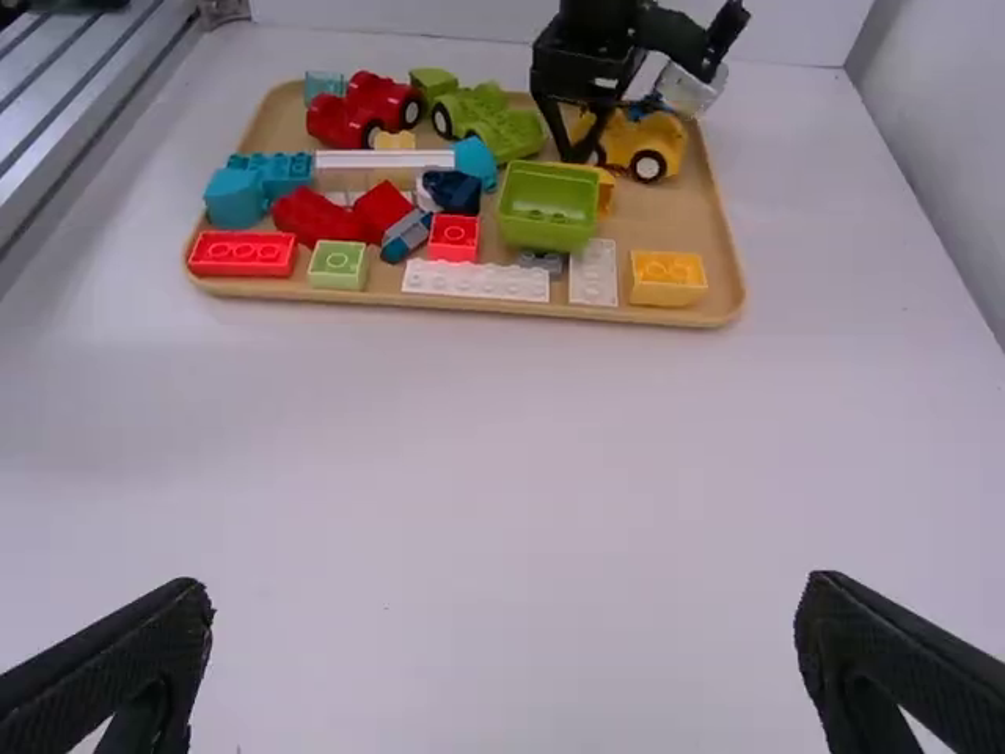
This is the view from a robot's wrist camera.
<question>Tell me the distance between the yellow block at pixel (x=668, y=278) and the red block at pixel (x=222, y=252). Round it. Reply in plain English.</question>
<answer>The distance of the yellow block at pixel (x=668, y=278) from the red block at pixel (x=222, y=252) is about 30cm.</answer>
<question>Tell me the distance between the green box-shaped block at pixel (x=545, y=211) and the wooden tray at pixel (x=676, y=215). Round it. Reply in plain English.</question>
<answer>The distance of the green box-shaped block at pixel (x=545, y=211) from the wooden tray at pixel (x=676, y=215) is about 11cm.</answer>
<question>I'd like to know the width of the yellow block at pixel (x=668, y=278). Round it. Reply in plain English.</question>
<answer>The real-world width of the yellow block at pixel (x=668, y=278) is close to 5cm.</answer>
<question>Work out whether the red block at pixel (x=222, y=252) or the wooden tray is the more distant one. Reply in plain English.</question>
<answer>Comparing how far the red block at pixel (x=222, y=252) and the wooden tray are from the camera, the farther is the wooden tray.</answer>
<question>I'm curious how wide the green box-shaped block at pixel (x=545, y=211) is. Round it. Reply in plain English.</question>
<answer>The true width of the green box-shaped block at pixel (x=545, y=211) is 7cm.</answer>
<question>In the real world, how long is the red block at pixel (x=222, y=252)? Round it. Reply in plain English.</question>
<answer>The true length of the red block at pixel (x=222, y=252), not its pixel size, is 7cm.</answer>
